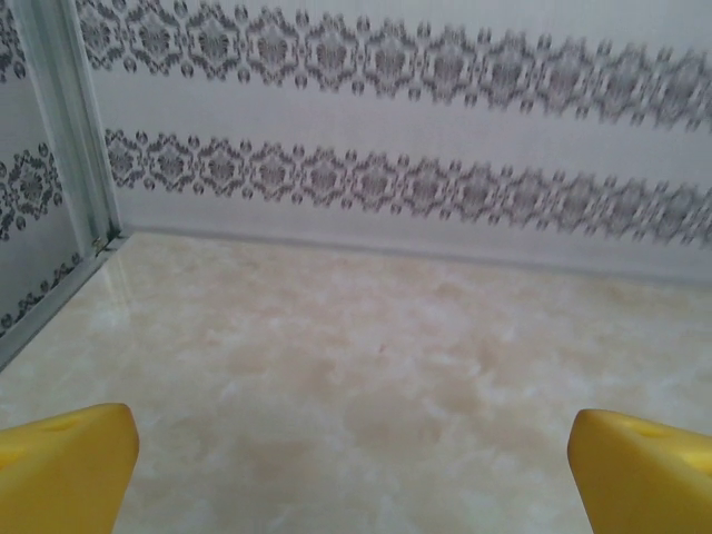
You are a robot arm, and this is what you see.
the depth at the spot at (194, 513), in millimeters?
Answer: 255 mm
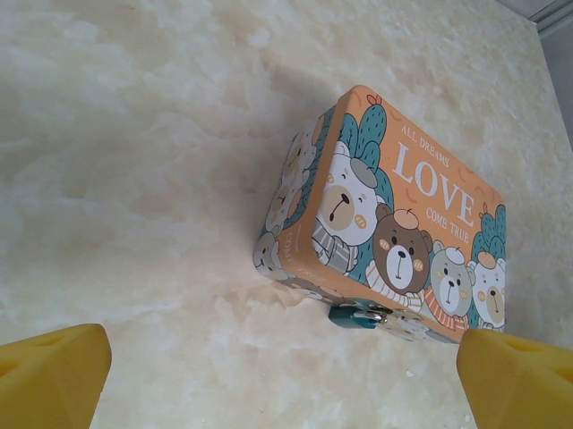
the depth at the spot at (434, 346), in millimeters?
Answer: 313 mm
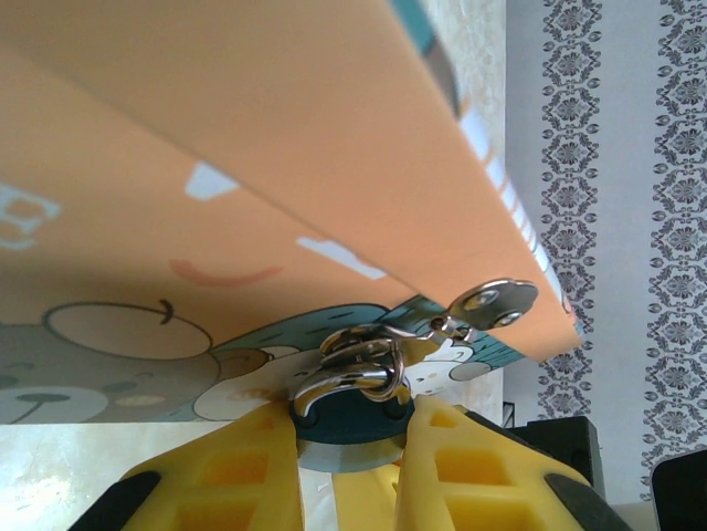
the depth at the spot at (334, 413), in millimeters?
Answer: 82 mm
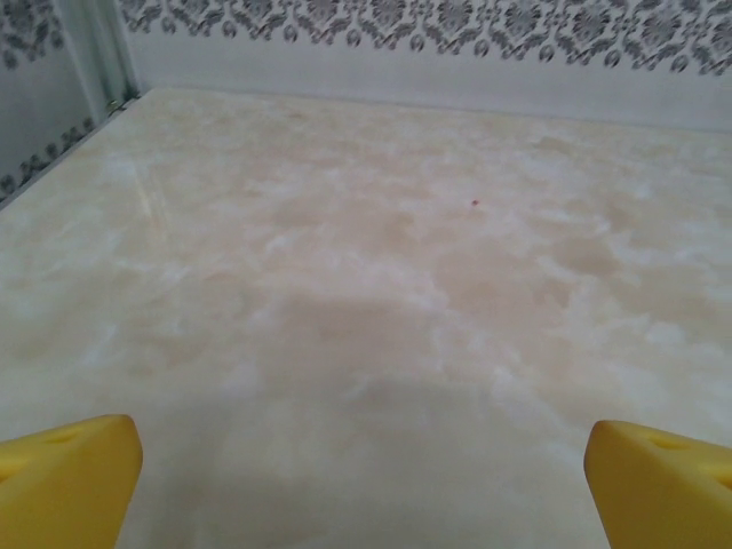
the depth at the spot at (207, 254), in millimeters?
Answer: 249 mm
